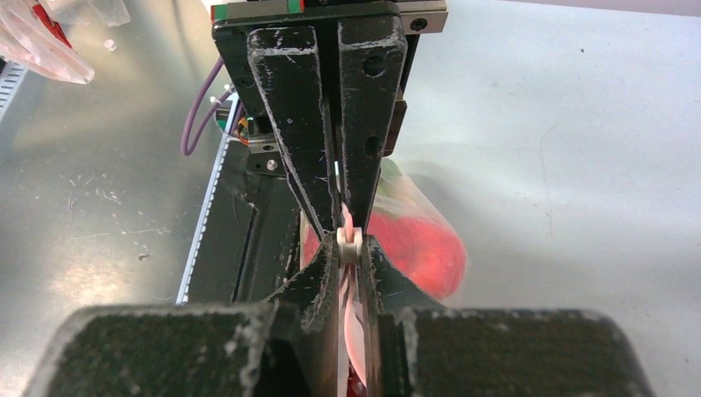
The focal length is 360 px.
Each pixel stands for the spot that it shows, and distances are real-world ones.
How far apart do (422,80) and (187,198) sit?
375 mm

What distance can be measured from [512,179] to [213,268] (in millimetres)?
404

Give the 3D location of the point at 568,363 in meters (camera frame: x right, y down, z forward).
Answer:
(0.019, 0.014, 0.031)

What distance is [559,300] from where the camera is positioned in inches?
16.63

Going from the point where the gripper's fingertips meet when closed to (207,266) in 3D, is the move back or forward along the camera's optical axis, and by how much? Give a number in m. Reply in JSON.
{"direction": "forward", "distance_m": 0.290}

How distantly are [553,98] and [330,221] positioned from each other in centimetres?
50.0

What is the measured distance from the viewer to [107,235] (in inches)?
17.96

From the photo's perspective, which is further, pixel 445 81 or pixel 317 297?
pixel 445 81

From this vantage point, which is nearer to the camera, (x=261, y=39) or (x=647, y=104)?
(x=261, y=39)

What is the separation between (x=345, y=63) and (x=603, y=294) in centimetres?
46.2

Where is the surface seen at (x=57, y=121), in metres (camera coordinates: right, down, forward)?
(-0.433, -0.114, 0.515)

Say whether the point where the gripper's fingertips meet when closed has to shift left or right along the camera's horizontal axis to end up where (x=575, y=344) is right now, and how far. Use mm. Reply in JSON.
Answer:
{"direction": "right", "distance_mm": 21}

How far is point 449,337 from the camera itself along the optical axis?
32 millimetres

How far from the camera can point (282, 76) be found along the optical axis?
0.370 ft

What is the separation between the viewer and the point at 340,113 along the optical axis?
13.1 cm

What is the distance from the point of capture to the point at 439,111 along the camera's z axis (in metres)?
0.513

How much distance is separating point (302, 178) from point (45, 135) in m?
0.568

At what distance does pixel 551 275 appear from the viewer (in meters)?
0.432

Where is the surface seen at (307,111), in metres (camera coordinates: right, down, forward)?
(-0.016, -0.031, 0.124)

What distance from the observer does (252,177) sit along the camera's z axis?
0.479 m

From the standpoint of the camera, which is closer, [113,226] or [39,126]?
[113,226]

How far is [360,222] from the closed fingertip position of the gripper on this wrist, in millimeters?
9

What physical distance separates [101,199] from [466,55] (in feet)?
1.848

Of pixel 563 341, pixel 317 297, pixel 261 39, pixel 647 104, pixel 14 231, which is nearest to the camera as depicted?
pixel 563 341

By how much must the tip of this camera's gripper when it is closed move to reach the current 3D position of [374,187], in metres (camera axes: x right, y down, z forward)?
(0.009, -0.022, -0.003)

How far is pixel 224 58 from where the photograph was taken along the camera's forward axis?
0.120 metres

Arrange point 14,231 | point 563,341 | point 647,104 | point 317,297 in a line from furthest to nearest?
point 647,104 → point 14,231 → point 317,297 → point 563,341
